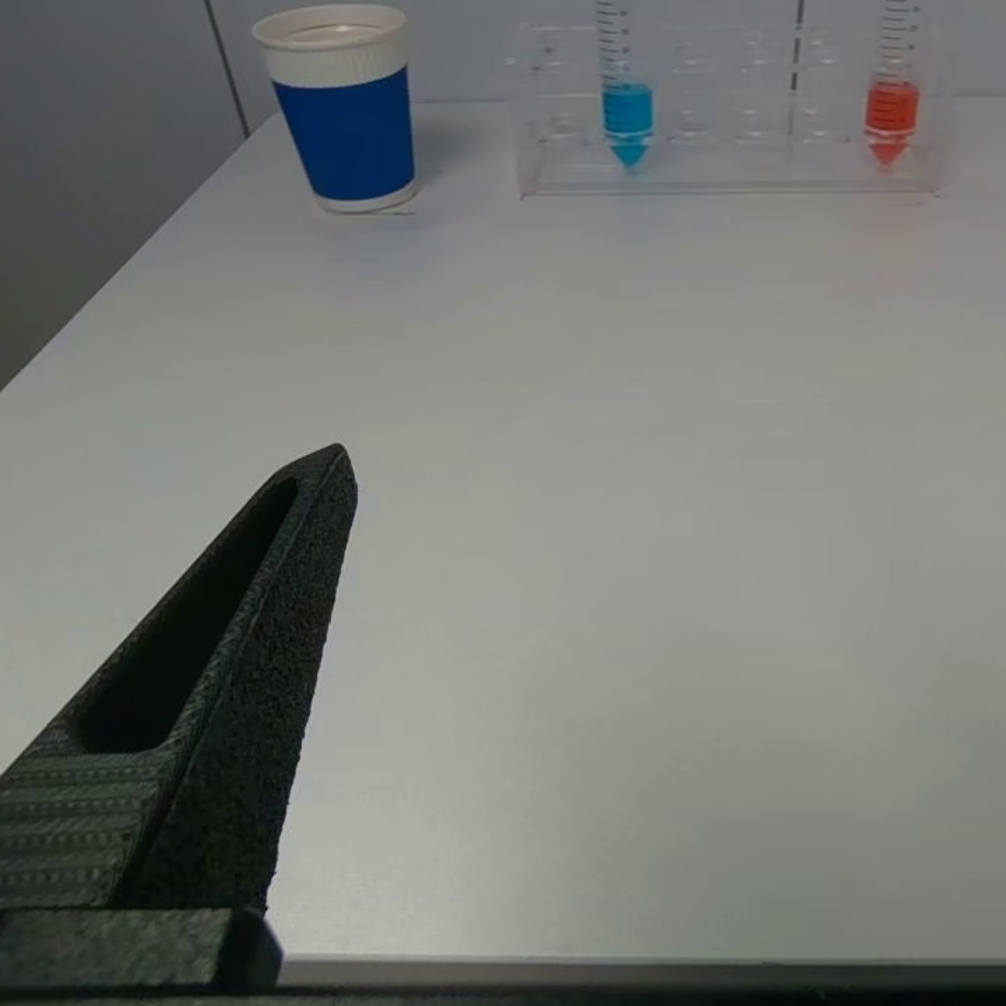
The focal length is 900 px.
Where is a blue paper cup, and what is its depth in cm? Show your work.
Location: (334, 46)
Edge pixels: (284, 113), (409, 104)
Apparent size = √((409 - 284)² + (113 - 104)²) = 125 px
Real size ≈ 6.6 cm
Distance = focal length · real size / apparent size = 900 · 6.6 / 125 = 47.5 cm
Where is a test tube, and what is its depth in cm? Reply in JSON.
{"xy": [626, 99], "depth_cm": 49.8}
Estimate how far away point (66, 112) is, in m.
0.686
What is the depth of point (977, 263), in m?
0.449
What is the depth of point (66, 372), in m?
0.396
